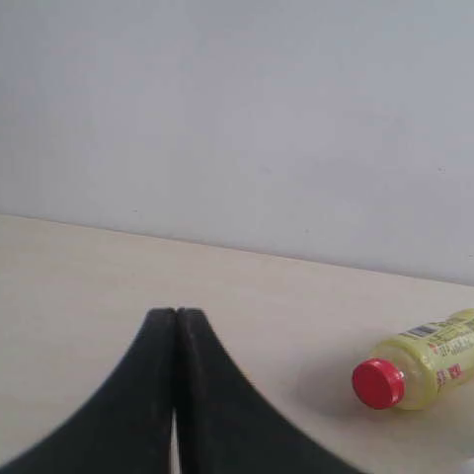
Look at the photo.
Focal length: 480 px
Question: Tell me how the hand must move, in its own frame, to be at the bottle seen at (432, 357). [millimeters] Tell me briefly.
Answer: 227 mm to the right, 200 mm down and 264 mm forward, gripper frame.

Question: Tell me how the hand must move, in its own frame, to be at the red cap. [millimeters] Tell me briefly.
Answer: 173 mm to the right, 209 mm down and 245 mm forward, gripper frame.

